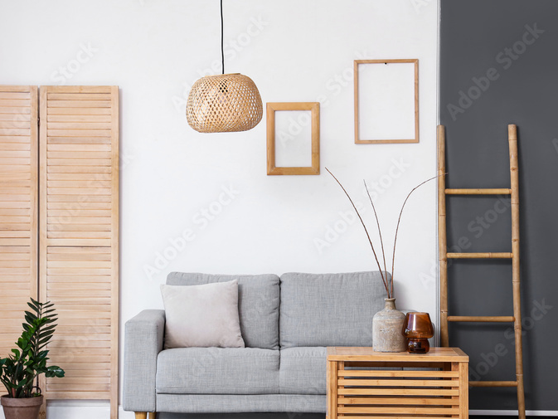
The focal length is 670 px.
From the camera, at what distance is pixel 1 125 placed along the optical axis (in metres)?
3.95

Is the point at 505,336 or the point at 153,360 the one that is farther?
the point at 505,336

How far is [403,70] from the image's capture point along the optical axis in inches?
162

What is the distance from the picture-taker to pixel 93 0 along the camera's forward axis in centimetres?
412

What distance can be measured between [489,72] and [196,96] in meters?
1.82

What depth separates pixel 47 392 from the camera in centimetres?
390

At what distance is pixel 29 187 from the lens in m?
3.95

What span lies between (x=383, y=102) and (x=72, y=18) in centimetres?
196

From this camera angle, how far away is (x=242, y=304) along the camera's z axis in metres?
3.83

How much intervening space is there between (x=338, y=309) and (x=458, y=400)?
3.06 ft

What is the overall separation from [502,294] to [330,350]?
1.34m

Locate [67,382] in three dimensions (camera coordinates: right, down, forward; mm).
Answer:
(-1242, 1018, 3905)

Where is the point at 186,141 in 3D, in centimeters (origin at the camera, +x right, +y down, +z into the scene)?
(-57, -41, 411)

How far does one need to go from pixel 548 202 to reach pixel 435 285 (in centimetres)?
82

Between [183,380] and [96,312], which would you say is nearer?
[183,380]

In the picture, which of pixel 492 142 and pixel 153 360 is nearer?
pixel 153 360

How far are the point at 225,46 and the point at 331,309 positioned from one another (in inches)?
67.4

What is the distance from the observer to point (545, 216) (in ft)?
13.2

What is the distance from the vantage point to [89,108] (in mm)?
3994

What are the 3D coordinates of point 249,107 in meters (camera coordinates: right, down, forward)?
(-0.15, -0.52, 3.44)

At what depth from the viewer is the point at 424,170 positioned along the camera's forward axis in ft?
13.5
